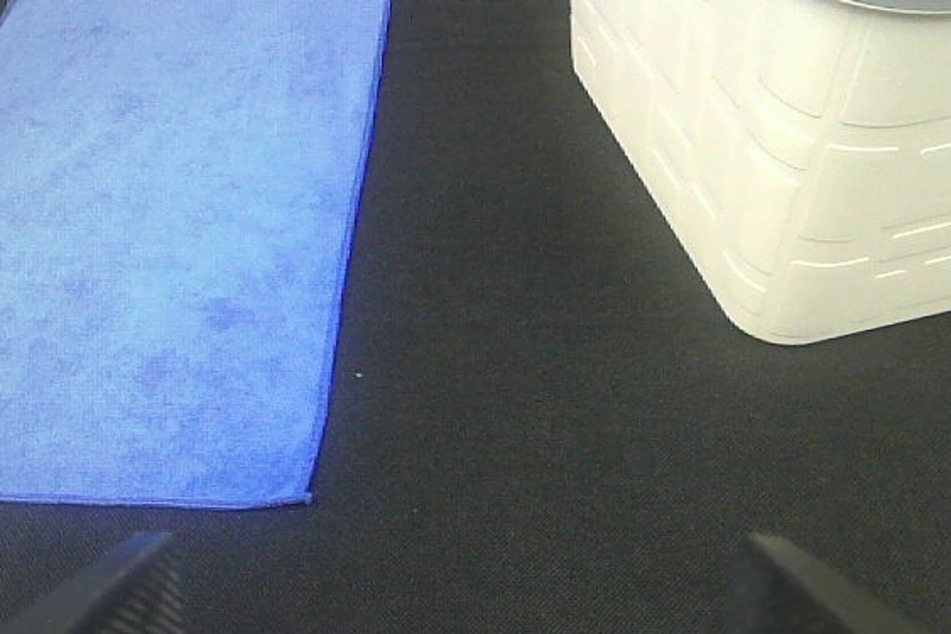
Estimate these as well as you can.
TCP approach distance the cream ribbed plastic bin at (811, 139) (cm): 22
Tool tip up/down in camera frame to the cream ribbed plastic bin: up
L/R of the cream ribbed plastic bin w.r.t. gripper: right
